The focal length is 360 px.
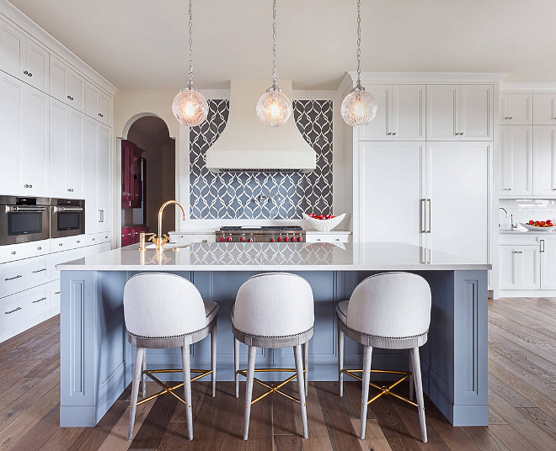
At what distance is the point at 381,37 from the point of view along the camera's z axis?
3512 millimetres

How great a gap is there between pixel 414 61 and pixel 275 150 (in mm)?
1839

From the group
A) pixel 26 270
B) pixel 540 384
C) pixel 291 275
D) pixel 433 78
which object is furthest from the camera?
pixel 433 78

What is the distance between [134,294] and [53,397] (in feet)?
3.47

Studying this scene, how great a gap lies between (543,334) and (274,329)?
2884 millimetres

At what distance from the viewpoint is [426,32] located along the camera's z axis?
11.3 ft

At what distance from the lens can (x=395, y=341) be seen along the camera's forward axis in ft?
5.59

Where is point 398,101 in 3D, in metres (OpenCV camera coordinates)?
(1.46, -1.50, 4.40)

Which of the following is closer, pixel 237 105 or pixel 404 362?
pixel 404 362

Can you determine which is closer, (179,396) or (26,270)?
(179,396)

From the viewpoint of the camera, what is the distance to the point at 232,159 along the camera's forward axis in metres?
4.35

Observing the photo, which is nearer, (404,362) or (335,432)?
(335,432)

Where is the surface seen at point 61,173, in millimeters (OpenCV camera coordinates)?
(-2256, -539, 3783)

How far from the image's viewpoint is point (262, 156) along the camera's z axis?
171 inches

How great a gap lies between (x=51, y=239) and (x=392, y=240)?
373cm

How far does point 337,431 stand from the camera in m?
1.82

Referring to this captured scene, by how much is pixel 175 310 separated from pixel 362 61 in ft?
11.6

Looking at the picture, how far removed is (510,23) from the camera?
329 centimetres

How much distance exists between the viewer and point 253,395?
2.17 meters

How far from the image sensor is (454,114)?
441 cm

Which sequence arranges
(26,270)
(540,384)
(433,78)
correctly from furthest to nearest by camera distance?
(433,78) → (26,270) → (540,384)

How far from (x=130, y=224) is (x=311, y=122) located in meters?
3.10

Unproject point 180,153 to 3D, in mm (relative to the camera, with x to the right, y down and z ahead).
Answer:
(-1345, -996, 5027)
